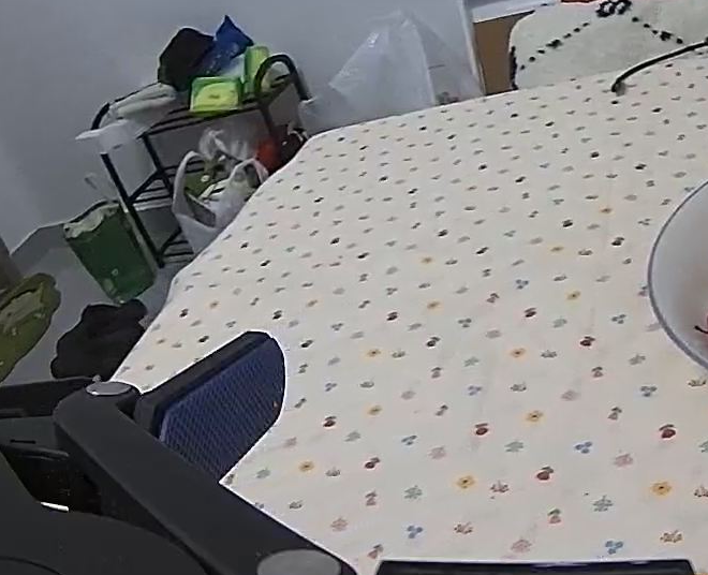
Query: The spot at (38,266) is how far from the camera? No need to be exact.
Result: 2.9 metres
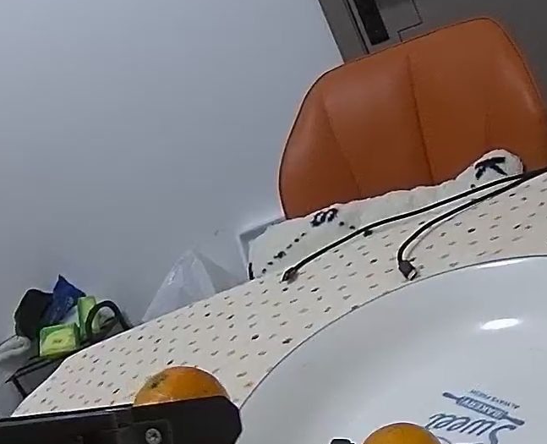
Query: The spot at (57,203) is how far from the camera? No need to be exact.
Result: 2.1 metres
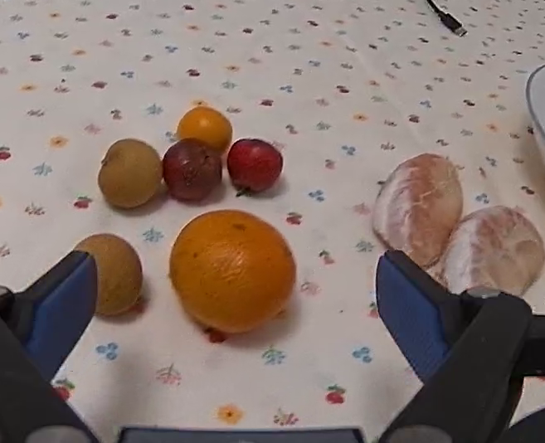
Query: The spot at (343,87) is how far from the camera? No need to be exact.
Result: 0.4 metres
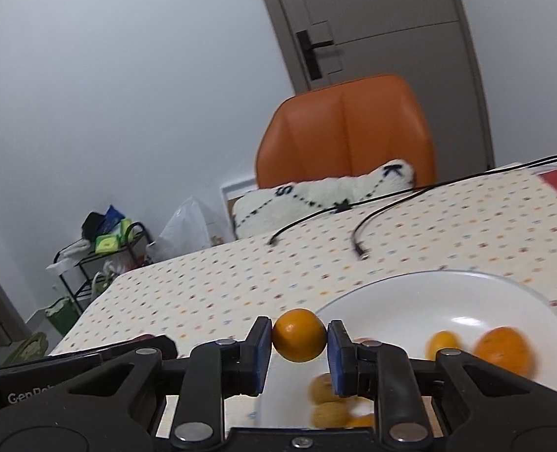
Query: The spot at (547,268) is how far from the camera? No need to be exact.
Result: 0.3 metres
